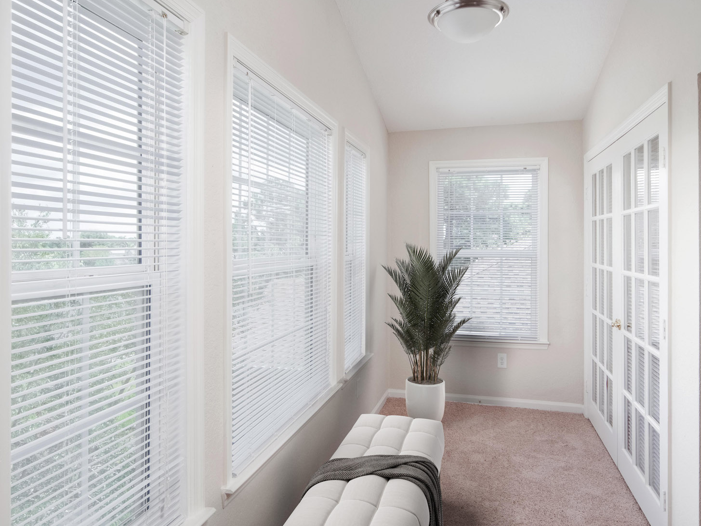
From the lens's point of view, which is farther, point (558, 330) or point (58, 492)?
point (558, 330)

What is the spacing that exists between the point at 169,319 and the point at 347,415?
1.98m

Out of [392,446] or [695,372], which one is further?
[392,446]

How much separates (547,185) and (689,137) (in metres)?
2.14

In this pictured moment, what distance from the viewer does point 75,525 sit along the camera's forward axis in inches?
41.3

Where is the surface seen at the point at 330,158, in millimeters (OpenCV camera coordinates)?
(-109, -576, 2750)

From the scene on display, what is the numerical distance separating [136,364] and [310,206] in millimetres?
1379

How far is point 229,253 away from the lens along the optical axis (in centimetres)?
163

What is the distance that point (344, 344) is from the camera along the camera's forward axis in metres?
2.94

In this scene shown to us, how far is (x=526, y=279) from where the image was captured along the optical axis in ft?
13.5

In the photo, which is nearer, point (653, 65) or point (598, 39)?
point (653, 65)

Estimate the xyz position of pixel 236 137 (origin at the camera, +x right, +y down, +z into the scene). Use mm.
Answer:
(-403, -443, 1756)

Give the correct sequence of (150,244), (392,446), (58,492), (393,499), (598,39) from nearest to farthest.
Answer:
(58,492) → (150,244) → (393,499) → (392,446) → (598,39)

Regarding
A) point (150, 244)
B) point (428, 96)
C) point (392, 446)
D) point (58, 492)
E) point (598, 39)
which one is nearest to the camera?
point (58, 492)

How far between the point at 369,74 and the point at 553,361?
271 centimetres

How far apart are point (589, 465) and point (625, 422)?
0.41 m

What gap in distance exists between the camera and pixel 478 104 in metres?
3.82

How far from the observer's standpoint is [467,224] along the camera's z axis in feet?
13.9

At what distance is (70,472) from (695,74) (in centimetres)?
236

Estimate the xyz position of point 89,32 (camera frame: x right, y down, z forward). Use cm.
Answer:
(-58, -51, 111)

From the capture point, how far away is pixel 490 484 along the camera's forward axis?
9.26 ft

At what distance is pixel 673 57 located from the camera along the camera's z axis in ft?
6.85

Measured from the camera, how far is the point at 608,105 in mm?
3143
